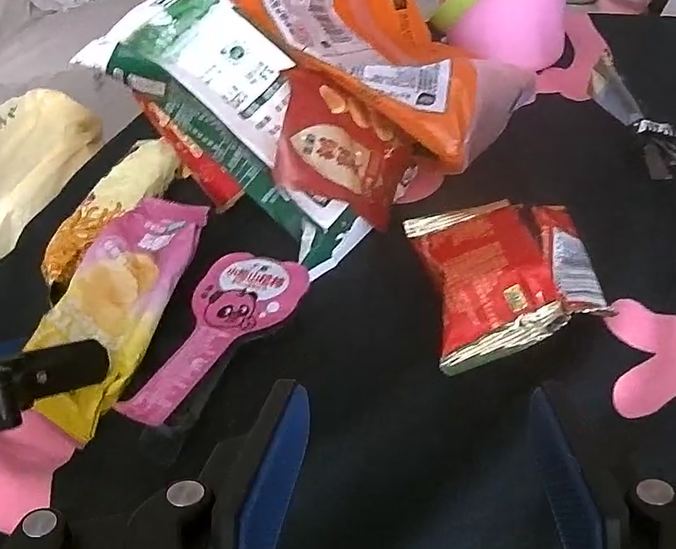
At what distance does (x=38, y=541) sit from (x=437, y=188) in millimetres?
234

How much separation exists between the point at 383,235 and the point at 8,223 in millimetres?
298

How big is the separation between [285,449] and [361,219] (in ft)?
0.481

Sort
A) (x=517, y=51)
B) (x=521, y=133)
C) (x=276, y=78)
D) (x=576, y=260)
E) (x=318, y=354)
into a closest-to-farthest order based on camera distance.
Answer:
1. (x=576, y=260)
2. (x=318, y=354)
3. (x=276, y=78)
4. (x=521, y=133)
5. (x=517, y=51)

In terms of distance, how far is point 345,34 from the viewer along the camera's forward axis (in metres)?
0.239

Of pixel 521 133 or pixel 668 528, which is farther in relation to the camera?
pixel 521 133

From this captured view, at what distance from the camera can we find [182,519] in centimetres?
7.3

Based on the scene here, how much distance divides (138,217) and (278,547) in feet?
0.652

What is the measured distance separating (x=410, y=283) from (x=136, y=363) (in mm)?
123

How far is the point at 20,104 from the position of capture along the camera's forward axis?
0.441 meters

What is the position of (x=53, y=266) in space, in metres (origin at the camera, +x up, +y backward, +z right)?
(0.003, -0.250, -0.154)

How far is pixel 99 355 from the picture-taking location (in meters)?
0.193

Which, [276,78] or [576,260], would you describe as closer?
[576,260]

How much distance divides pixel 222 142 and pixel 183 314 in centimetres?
8.0

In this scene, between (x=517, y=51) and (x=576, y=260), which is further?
(x=517, y=51)

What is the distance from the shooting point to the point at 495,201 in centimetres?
24.0

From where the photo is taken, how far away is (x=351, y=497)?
151 millimetres

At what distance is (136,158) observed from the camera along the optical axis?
0.310 meters

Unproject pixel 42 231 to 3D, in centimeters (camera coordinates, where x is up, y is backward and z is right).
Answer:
(2.8, -32.7, -21.3)

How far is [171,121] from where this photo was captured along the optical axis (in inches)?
9.64

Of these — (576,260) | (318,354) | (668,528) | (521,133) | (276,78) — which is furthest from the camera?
(521,133)

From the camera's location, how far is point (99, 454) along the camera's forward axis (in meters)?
0.185

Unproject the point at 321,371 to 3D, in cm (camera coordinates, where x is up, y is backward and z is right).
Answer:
(-3.6, -19.0, -0.7)
